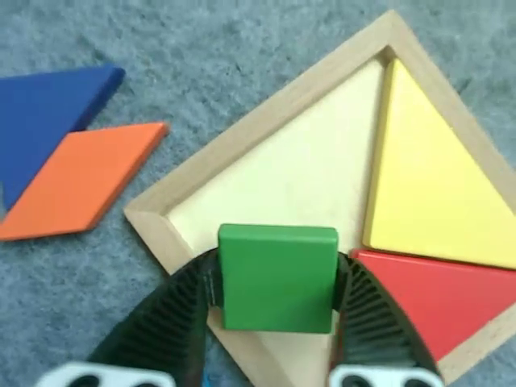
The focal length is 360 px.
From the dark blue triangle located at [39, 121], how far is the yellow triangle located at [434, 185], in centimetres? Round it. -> roughly 14 centimetres
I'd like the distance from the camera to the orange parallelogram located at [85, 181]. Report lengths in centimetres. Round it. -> roughly 13 centimetres
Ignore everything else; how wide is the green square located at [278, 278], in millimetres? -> roughly 35 millimetres
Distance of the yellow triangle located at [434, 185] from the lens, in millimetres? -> roughly 130 millimetres
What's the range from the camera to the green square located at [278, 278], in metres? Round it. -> roughly 0.11 metres
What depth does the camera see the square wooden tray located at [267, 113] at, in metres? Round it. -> roughly 0.13 metres
